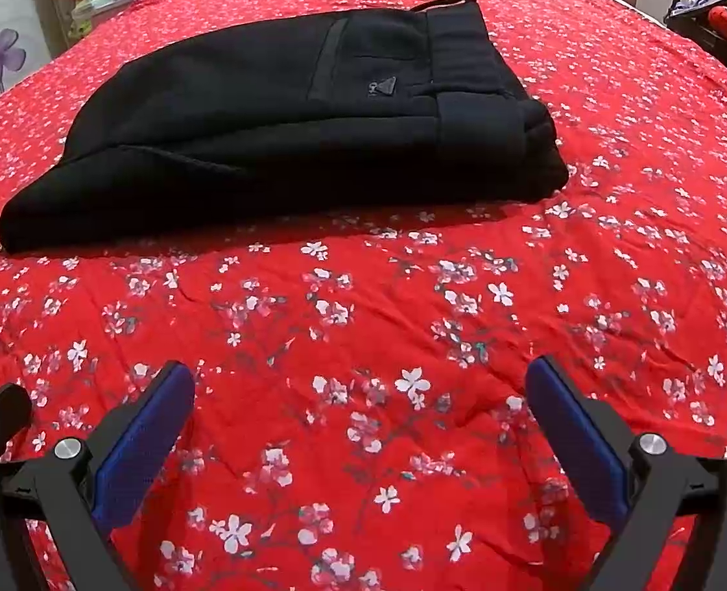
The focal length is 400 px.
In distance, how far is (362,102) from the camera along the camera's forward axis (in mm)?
171

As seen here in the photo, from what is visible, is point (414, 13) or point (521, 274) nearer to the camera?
point (521, 274)

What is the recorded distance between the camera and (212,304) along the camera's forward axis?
0.145m

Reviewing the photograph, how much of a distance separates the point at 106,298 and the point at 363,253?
4.47 inches

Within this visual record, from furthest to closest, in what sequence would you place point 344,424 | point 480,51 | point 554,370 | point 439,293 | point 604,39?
1. point 604,39
2. point 480,51
3. point 439,293
4. point 344,424
5. point 554,370

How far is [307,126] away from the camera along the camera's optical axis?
163 mm

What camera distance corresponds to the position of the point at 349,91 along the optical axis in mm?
210

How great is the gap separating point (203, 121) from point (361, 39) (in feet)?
0.454

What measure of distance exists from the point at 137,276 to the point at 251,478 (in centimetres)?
10.2

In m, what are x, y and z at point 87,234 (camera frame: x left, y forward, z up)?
(0.144, 0.171, 0.027)

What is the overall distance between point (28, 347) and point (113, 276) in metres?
0.056

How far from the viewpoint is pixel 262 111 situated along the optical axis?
16.9 cm

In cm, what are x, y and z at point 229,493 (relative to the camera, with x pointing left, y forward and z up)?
(4.0, 10.6, -6.1)

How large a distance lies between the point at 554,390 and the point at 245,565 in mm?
97

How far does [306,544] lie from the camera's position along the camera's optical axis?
0.097 metres

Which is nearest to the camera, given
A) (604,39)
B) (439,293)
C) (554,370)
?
(554,370)

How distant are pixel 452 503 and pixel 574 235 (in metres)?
0.122

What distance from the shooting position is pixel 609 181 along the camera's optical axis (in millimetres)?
190

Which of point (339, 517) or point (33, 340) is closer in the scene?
point (339, 517)

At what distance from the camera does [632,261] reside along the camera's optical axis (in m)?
0.144

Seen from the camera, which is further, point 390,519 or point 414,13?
point 414,13

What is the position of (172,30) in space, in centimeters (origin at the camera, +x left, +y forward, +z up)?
(33.5, 52.2, 44.8)

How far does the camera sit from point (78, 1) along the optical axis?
46.83 inches
